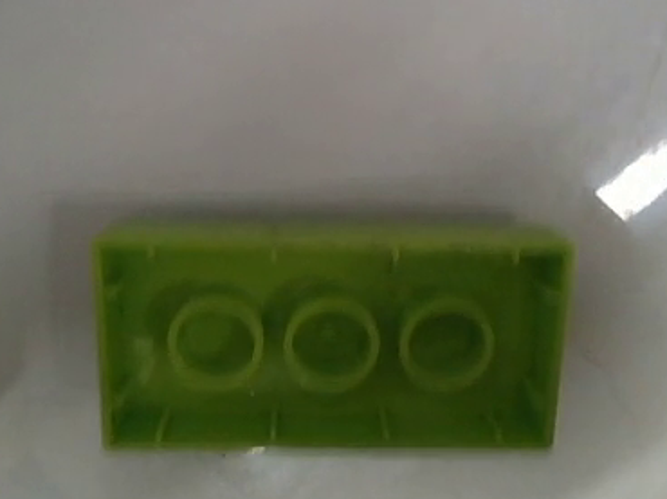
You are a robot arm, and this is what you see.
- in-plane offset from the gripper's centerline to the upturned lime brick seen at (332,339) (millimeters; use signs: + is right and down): 0, -11
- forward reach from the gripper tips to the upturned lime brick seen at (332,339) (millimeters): 14
